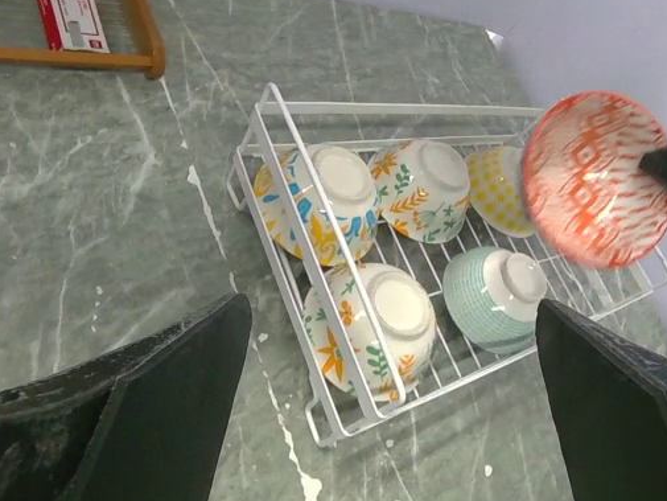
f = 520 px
Operator: Figure out whether the red-and-white patterned bowl @ 595,179 lies left or right of the hand.
Robot: right
Operator: would 87 mm of forward travel leave the gripper short of the red-and-white patterned bowl @ 595,179
Robot: yes
